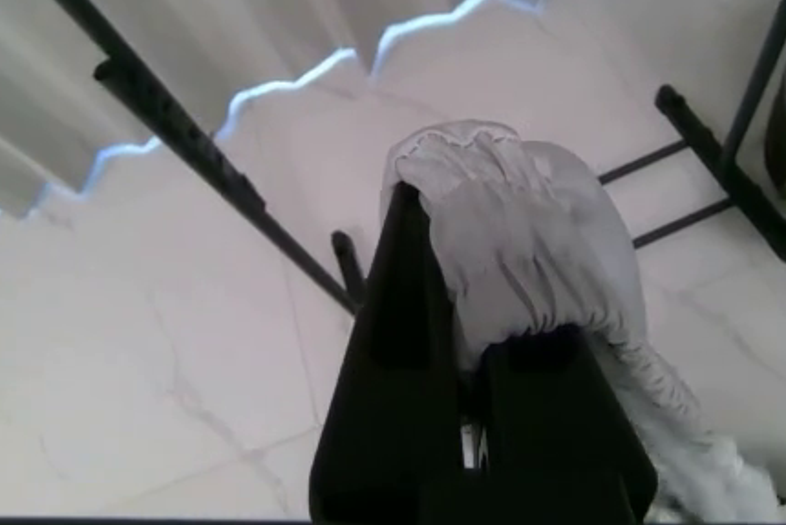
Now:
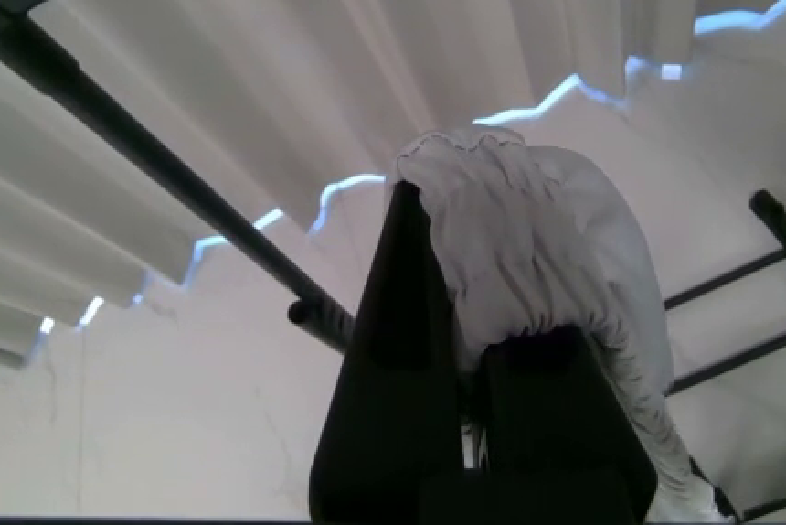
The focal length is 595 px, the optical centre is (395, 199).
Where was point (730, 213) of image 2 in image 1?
[634, 107]
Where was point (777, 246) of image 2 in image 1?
[677, 137]
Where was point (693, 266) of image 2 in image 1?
[596, 159]
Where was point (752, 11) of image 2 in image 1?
out of view
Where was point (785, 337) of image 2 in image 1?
[679, 222]
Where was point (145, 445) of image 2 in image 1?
[30, 354]
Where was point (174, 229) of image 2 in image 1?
[72, 134]
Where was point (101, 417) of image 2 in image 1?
out of view
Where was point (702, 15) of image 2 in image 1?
out of view
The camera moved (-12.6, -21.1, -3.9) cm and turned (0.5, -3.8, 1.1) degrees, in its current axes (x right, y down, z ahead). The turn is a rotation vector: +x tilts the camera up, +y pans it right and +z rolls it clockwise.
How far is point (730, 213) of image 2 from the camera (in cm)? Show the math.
Same point in image 1: (634, 107)
Lens distortion: small
Without the rotation = (634, 107) rotated by (-0.5, 3.8, -1.1) degrees = (679, 105)
Parallax in y = 105 - 213 = -108 px
Pixels from centre = 105 - 199 = -94 px
Depth = (focal length × move down - pixels from centre × move ahead) / parallax = (595 × (-21.1) - (-94) × (-3.9)) / (-108) = (-12554.5 - 366.6) / (-108) = -12921.1 / (-108) = 119.6 cm
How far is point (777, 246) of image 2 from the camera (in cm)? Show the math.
Same point in image 1: (677, 137)
Lens distortion: small
Without the rotation = (677, 137) rotated by (-0.5, 3.8, -1.1) degrees = (725, 134)
Parallax in y = 134 - 246 = -112 px
Pixels from centre = 134 - 199 = -65 px
Depth = (focal length × move down - pixels from centre × move ahead) / parallax = (595 × (-21.1) - (-65) × (-3.9)) / (-112) = (-12554.5 - 253.5) / (-112) = -12808 / (-112) = 114.4 cm
